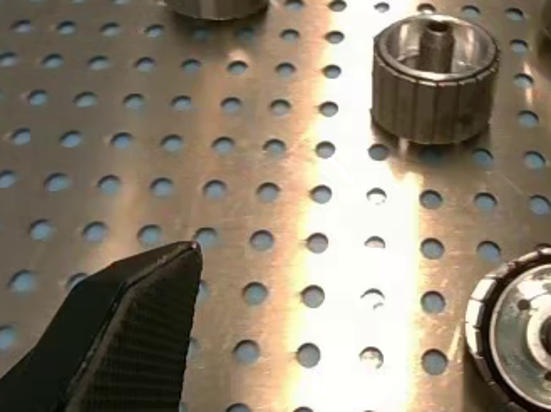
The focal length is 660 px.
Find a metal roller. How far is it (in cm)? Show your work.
Pixel: (436, 61)
Opposite edges: (432, 143), (437, 16)
Apparent size = √((437 - 432)² + (143 - 16)²) = 127 px
True size ≈ 3.7 cm
Depth = focal length × true size / apparent size = 660 × 3.7 / 127 = 19.2 cm
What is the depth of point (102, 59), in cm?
21.3
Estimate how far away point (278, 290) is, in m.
0.166
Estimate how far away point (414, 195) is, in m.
0.182
